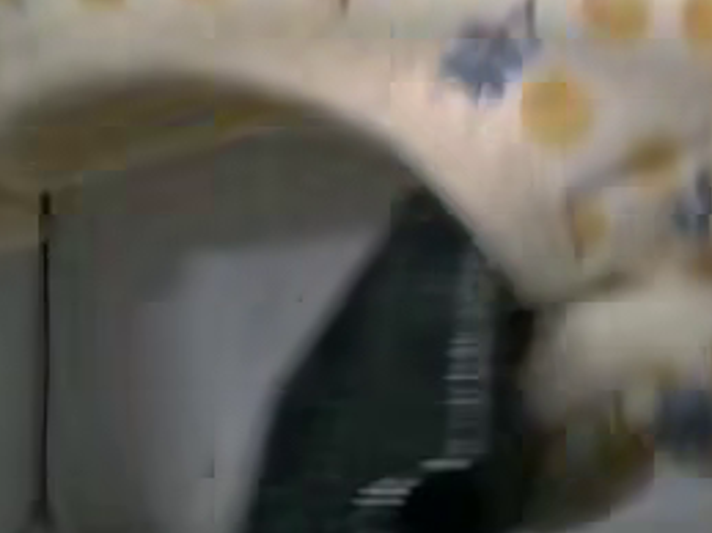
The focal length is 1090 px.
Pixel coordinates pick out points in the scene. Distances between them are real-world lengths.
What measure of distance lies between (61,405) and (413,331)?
9.6 centimetres

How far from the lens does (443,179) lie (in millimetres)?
78

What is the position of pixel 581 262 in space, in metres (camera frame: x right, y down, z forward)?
(0.016, 0.000, 0.077)

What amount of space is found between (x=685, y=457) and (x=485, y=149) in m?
0.03

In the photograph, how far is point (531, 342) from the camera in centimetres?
7.6

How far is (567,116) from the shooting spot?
0.247ft

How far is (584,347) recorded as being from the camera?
0.247ft

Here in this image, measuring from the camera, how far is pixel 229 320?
5.89 inches

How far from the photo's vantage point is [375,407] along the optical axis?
6.7 centimetres

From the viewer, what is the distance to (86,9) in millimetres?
89

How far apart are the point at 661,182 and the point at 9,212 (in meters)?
0.08

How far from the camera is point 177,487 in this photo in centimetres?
15.4

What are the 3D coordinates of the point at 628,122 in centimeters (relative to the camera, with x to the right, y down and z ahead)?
(1.9, -1.0, 7.5)

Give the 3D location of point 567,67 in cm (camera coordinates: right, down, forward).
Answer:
(1.5, -1.4, 7.5)

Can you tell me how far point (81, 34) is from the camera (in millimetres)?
90
